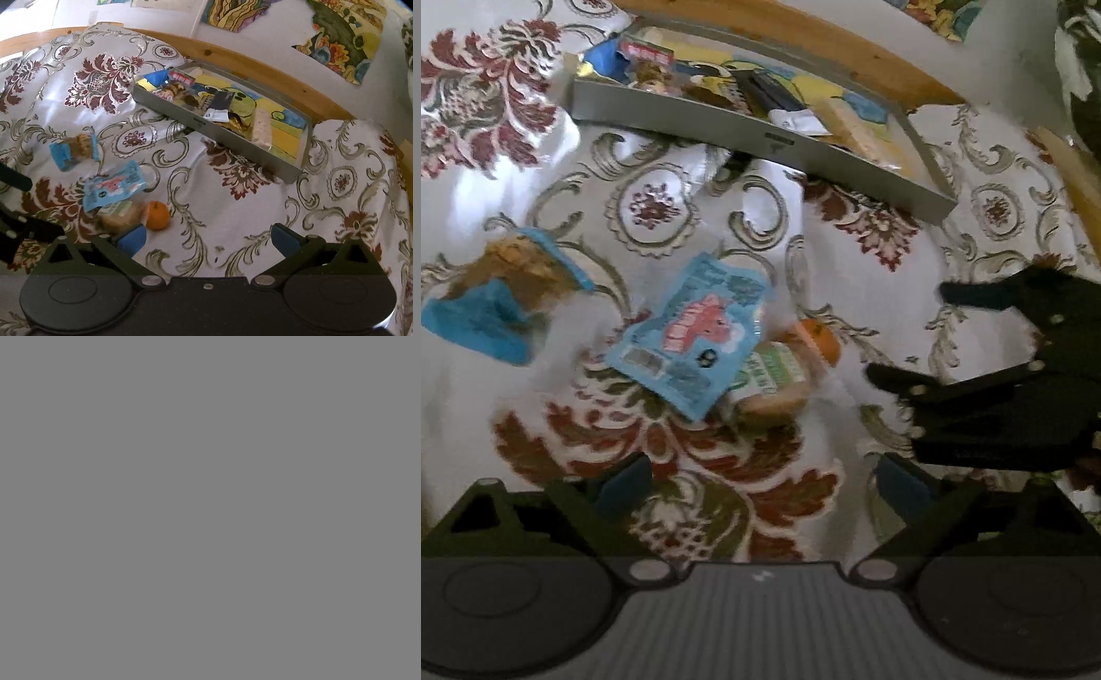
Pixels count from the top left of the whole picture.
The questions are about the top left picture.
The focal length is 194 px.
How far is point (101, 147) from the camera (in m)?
0.282
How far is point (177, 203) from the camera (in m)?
0.273
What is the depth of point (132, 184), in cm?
24.1
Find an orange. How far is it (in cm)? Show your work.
Location: (158, 216)
Edges: (158, 231), (158, 201)
Span in the image = 231 - 201 = 30 px
Real span ≈ 3.8 cm
Depth = focal length * real span / span in the image = 194 * 3.8 / 30 = 24.6 cm
